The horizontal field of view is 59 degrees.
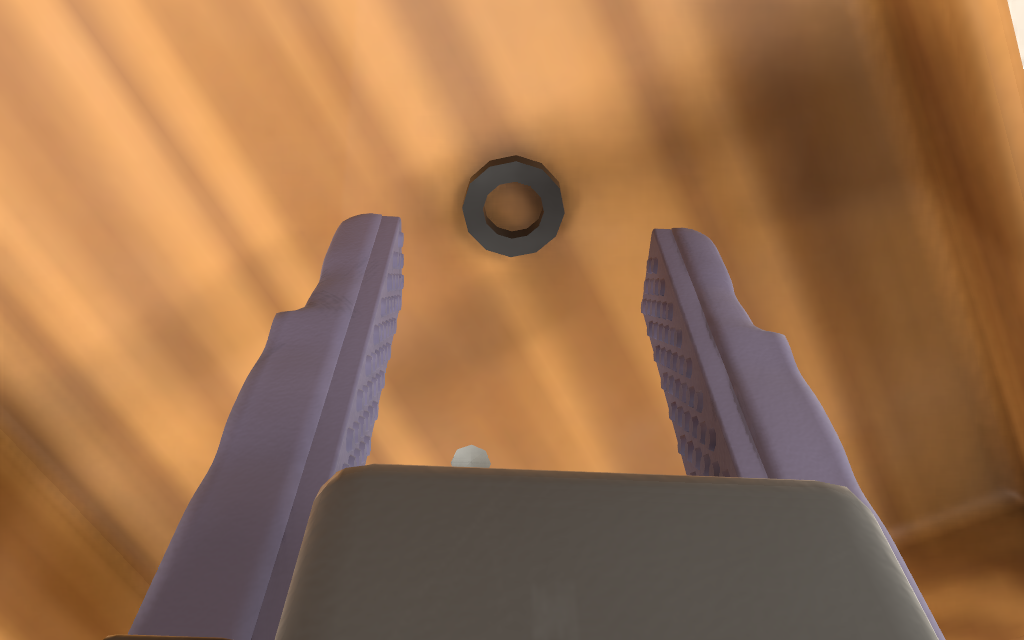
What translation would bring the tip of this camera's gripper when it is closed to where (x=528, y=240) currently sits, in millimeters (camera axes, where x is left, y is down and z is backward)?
(-1, -7, -30)

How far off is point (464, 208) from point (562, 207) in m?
0.021

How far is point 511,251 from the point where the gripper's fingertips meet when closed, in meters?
0.031

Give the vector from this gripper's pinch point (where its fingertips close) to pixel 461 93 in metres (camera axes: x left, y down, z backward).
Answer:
(0.013, -0.036, -0.018)

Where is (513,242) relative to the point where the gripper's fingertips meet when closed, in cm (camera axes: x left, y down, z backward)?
(0.2, -0.6, -3.0)

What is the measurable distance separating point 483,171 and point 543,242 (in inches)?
0.81

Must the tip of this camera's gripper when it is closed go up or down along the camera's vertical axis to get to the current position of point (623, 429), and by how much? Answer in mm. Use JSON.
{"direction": "down", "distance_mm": 38}

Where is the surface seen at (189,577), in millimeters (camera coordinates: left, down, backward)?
(30, 24, -84)

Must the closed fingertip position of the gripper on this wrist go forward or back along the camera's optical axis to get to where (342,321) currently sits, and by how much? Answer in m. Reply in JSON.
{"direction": "back", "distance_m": 0.041}

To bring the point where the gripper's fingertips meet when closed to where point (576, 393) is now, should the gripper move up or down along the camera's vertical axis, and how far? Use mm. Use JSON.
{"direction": "down", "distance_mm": 29}

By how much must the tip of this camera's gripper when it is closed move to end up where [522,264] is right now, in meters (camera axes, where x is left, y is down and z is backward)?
(0.000, -0.002, -0.037)

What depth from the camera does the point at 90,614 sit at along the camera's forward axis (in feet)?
0.753

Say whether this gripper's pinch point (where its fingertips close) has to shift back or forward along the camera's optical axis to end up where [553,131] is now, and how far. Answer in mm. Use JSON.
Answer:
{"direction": "forward", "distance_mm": 22}

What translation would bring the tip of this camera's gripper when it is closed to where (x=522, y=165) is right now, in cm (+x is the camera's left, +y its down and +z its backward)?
(0.0, -2.2, -2.1)

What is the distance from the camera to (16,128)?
7.48 inches

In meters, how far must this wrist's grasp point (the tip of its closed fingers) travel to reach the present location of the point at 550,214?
0.030

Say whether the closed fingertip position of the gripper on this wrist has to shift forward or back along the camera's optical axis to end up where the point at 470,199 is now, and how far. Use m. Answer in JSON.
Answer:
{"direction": "forward", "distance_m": 0.025}

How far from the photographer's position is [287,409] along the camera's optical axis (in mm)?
108

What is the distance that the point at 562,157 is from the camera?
0.633ft

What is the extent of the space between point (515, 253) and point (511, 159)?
0.021m
